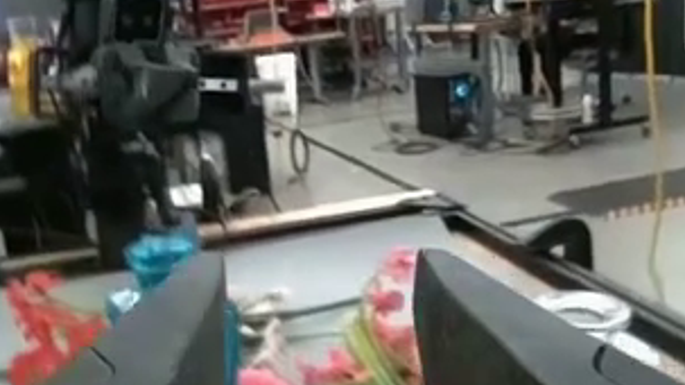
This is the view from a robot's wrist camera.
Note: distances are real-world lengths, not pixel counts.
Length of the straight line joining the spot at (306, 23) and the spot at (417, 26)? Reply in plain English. A straight line from the spot at (306, 23) to the spot at (417, 26) would be 87.8 cm long.
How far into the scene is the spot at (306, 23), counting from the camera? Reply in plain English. The scene depth at the spot at (306, 23) is 568.4 cm.
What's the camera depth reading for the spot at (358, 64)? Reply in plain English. The z-distance from the camera to the spot at (358, 64) is 589.2 cm.
